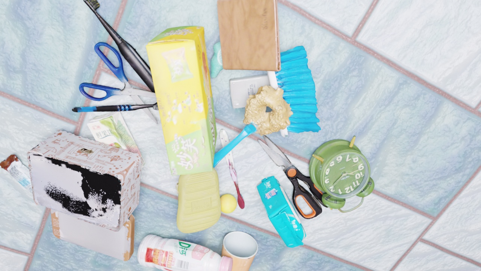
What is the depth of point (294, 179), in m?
0.716
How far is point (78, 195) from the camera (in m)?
0.619
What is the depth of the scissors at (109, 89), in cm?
61.1
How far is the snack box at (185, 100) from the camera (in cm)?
56.8
